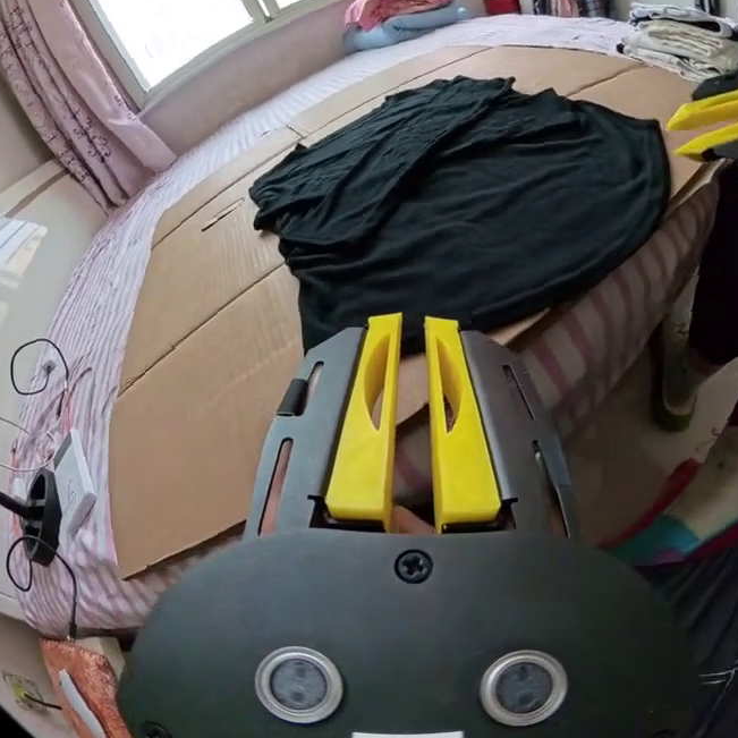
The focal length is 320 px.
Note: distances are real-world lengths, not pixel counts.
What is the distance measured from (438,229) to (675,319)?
3.342 ft

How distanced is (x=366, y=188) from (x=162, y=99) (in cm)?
282.6

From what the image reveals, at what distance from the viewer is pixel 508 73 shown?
616 millimetres

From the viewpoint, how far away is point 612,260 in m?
0.288

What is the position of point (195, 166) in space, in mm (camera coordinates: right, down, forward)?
(-1114, -1190, 1561)

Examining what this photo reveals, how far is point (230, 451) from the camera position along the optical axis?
381mm

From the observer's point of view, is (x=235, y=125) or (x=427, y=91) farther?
(x=235, y=125)

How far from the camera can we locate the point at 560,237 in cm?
32.5

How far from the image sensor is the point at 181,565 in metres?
0.340

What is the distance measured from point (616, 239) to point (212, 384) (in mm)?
583

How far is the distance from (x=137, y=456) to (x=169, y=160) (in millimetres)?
2662

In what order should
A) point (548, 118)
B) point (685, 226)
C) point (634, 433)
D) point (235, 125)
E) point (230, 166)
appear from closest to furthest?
point (685, 226) < point (548, 118) < point (634, 433) < point (230, 166) < point (235, 125)

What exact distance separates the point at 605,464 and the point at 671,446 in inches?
10.11

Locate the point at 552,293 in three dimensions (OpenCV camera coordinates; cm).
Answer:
(19.6, -7.7, 29.9)

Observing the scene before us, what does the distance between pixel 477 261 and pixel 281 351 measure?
279mm

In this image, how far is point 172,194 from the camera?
1392mm

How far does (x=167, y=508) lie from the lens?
1.250 ft

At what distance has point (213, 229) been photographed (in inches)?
30.49

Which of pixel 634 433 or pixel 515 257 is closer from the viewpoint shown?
pixel 515 257

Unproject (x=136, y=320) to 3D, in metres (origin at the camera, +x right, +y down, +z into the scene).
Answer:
(-0.615, -0.104, 0.717)

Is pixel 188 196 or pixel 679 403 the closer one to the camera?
pixel 679 403

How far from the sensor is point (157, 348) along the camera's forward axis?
58.6 cm

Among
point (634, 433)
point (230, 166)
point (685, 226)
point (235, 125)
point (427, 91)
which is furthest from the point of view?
point (235, 125)
